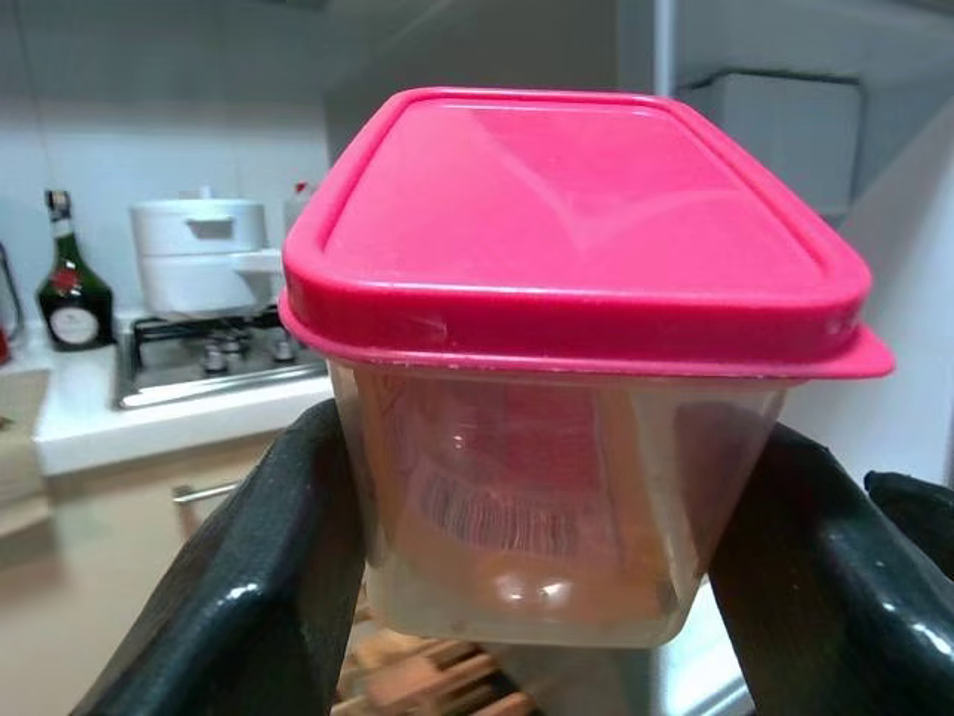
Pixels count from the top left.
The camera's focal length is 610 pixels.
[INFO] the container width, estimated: 6.6 centimetres
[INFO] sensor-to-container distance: 5.8 centimetres
